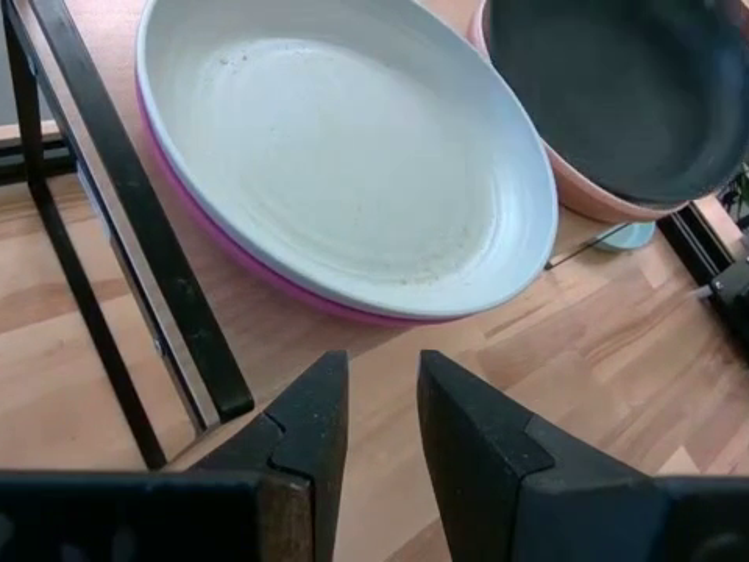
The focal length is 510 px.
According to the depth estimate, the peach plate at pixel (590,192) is 29.6 cm from the camera.
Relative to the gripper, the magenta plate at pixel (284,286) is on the left.
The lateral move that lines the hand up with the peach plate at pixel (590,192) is 13.5 cm right.
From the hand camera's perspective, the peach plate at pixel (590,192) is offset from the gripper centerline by 0.6 cm up.
